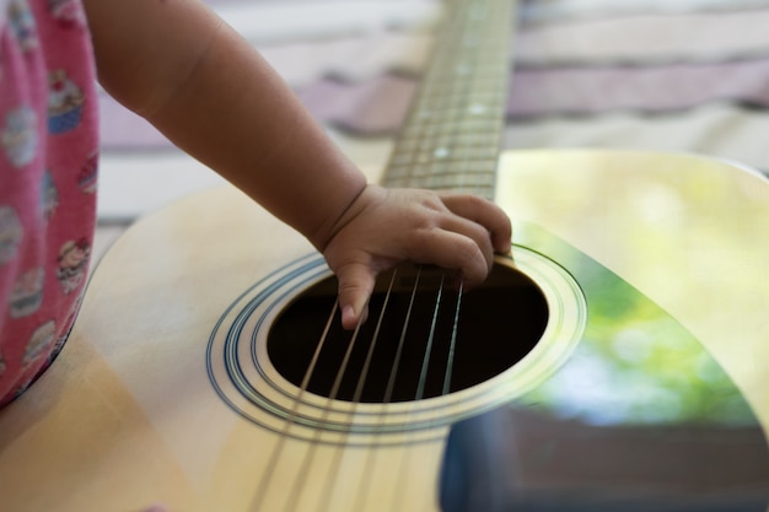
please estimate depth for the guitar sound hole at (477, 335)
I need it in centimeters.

It's about 49.7 centimeters away.

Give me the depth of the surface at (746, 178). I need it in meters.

Depth: 0.527 meters.

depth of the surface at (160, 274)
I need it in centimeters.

53.0 centimeters from the camera.

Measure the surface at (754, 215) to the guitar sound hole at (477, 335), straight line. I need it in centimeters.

roughly 11.2 centimeters

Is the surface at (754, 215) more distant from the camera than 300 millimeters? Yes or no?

yes

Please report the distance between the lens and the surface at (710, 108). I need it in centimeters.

Depth: 65.1 centimeters.

